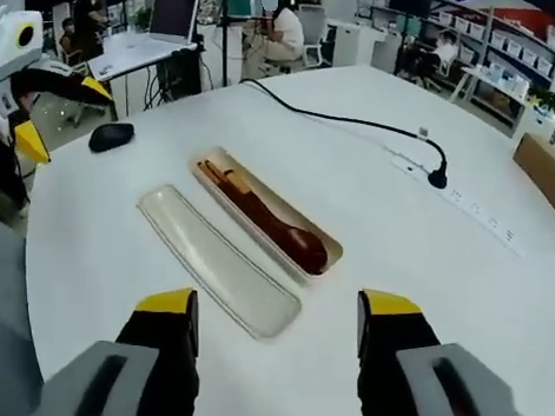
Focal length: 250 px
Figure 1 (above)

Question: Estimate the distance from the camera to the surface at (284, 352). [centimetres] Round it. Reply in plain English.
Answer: Approximately 19 cm.

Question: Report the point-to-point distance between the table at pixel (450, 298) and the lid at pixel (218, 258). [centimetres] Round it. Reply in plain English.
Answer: It comes to 27 cm.

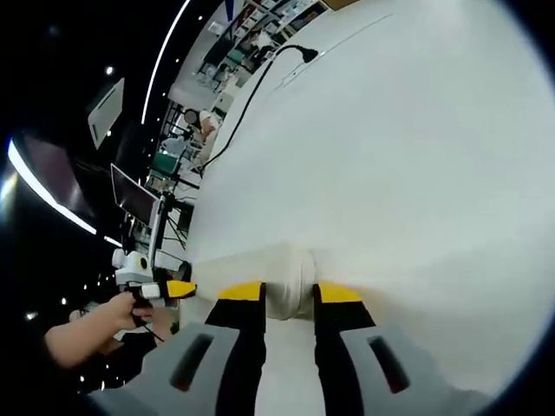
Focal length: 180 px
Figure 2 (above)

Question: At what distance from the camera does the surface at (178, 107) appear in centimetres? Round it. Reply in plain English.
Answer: 487 cm, roughly.

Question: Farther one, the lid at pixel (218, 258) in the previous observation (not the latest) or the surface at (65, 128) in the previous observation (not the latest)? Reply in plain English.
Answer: My answer is the surface at (65, 128) in the previous observation (not the latest).

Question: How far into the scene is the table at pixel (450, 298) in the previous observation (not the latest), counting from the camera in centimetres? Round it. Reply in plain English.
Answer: It's 22 cm away.

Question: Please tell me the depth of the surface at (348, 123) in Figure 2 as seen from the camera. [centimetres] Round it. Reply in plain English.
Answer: That's 16 cm.

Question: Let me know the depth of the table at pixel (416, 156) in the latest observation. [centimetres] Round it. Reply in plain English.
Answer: Somewhere near 10 cm.

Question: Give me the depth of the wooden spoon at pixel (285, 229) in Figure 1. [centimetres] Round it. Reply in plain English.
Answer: Estimated at 27 cm.

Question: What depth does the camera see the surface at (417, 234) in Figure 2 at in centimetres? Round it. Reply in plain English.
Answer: 9 cm, roughly.

